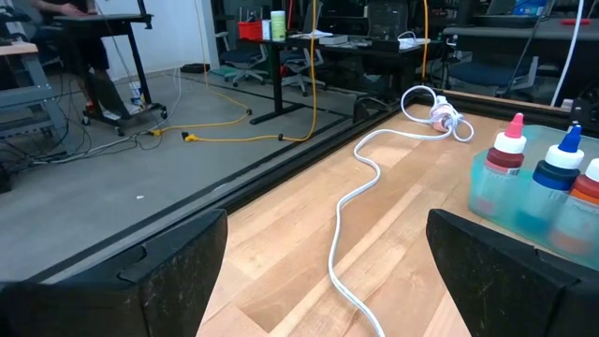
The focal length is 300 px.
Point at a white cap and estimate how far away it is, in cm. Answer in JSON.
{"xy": [510, 145], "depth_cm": 31.7}
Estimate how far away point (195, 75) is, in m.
4.62
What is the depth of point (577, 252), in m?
0.29
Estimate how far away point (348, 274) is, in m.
0.29
